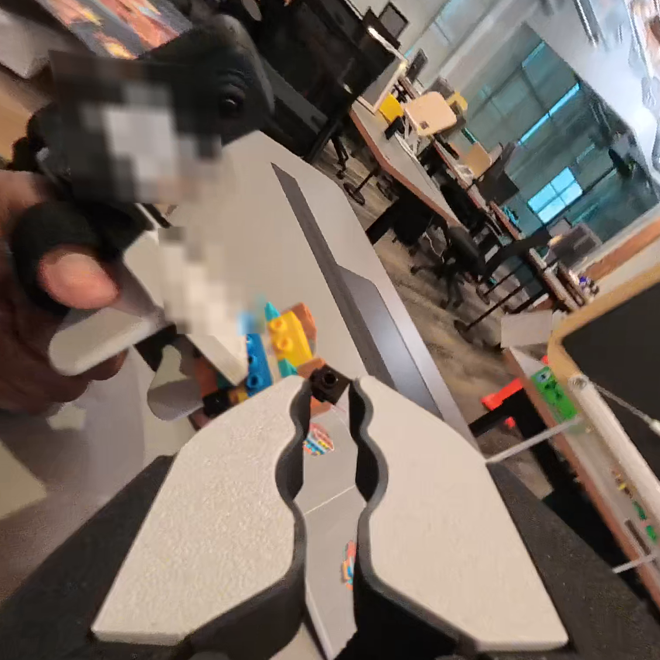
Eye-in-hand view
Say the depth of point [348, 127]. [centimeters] 535.3 centimeters
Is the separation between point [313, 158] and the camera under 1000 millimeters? no
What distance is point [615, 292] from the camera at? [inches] 19.3 inches
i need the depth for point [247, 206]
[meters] 0.581 meters
